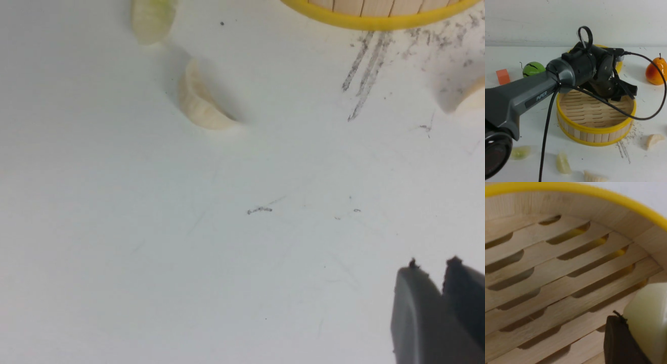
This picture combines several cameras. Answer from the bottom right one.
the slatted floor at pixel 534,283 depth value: 161 mm.
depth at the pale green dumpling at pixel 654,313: 110 mm.
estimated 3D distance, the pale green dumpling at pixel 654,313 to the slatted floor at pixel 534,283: 84 mm.
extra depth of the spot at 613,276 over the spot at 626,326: 74 mm.
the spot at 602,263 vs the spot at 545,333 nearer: The spot at 545,333.
